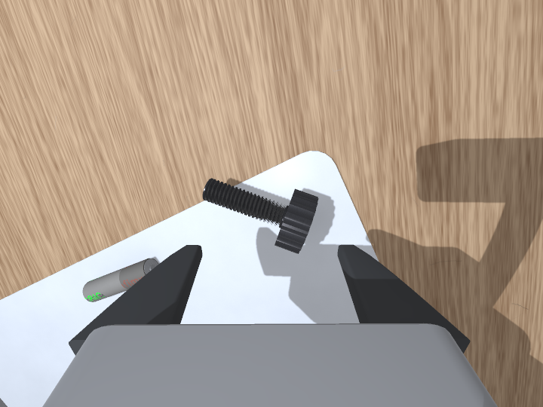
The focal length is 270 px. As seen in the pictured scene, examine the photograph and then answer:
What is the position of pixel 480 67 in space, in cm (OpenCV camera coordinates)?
(11.7, -7.7, 15.0)

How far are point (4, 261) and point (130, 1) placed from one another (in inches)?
10.15

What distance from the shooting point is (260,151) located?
0.183 m

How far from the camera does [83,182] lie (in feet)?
0.699

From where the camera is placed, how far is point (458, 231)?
0.580 ft

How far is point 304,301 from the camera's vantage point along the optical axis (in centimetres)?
20.8

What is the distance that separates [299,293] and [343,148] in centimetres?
11.3

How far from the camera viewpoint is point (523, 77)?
14.8 cm

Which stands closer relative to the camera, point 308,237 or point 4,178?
point 308,237

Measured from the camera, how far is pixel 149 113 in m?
0.189

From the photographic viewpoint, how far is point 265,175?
0.607 feet

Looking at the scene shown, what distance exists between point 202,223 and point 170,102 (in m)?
0.088

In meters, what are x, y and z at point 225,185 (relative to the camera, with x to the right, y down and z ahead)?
(-0.030, -0.011, 0.170)

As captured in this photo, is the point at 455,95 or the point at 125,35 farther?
the point at 125,35

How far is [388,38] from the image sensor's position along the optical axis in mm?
153

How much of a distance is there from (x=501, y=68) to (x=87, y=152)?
278mm
